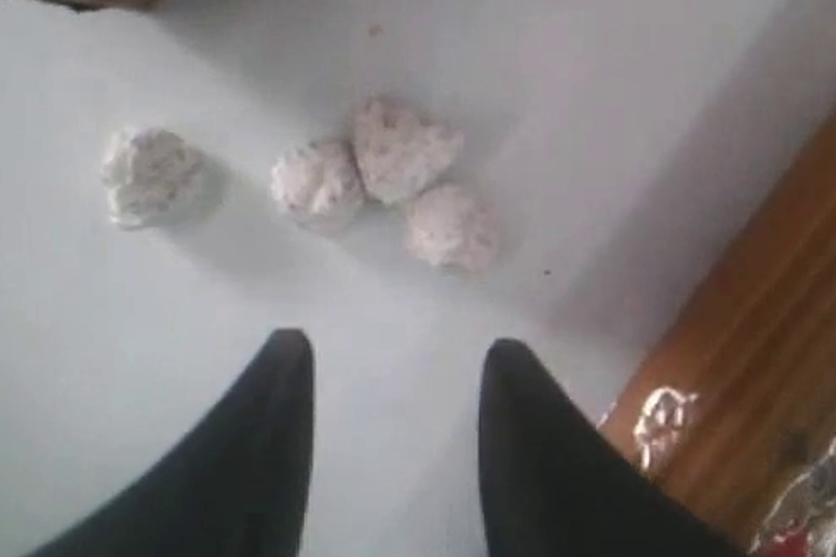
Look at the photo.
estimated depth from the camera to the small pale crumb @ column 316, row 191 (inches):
6.2
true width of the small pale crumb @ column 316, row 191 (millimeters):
17
